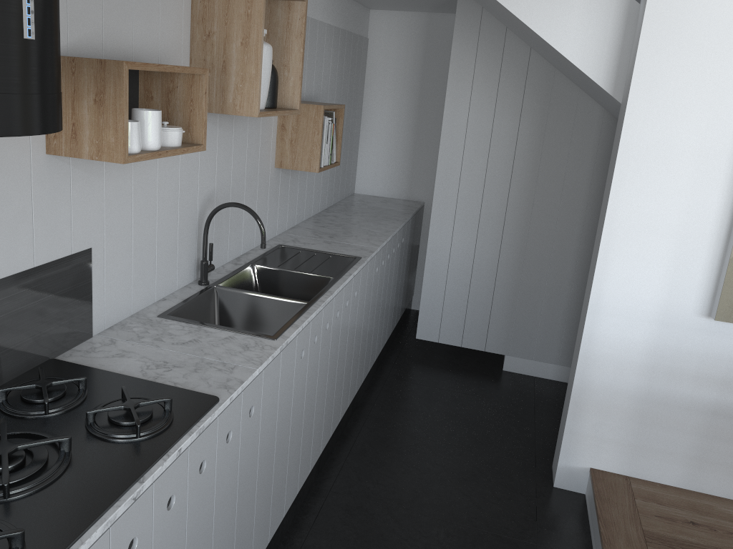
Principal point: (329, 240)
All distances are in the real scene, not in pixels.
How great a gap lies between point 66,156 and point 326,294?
3.93 feet

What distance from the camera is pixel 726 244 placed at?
252 cm

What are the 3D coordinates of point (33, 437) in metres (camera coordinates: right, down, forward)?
(-0.68, 0.46, 1.46)

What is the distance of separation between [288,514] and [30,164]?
1654mm

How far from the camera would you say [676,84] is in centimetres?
245

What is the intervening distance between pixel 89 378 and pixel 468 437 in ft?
7.15

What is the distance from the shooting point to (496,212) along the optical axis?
3.94 metres

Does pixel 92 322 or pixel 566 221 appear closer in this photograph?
pixel 92 322

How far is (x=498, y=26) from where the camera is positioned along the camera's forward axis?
12.2 ft

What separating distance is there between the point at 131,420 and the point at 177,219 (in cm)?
106

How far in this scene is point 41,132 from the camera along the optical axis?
111 cm

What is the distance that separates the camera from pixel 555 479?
2.93m

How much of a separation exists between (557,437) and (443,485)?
33.6 inches

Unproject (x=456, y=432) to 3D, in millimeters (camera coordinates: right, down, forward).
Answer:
(670, 1016, 3340)

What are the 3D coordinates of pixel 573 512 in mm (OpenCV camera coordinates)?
(1069, 1192, 2772)

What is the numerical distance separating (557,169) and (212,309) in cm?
232

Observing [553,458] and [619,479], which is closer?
[619,479]

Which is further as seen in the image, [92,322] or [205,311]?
[205,311]

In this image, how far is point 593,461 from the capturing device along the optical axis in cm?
286

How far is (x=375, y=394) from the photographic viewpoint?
3.68m

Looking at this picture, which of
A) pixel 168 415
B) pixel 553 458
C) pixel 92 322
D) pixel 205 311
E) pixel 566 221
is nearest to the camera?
pixel 168 415

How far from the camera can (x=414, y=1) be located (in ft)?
13.6

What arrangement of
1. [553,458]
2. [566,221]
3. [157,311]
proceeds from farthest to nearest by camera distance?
[566,221], [553,458], [157,311]
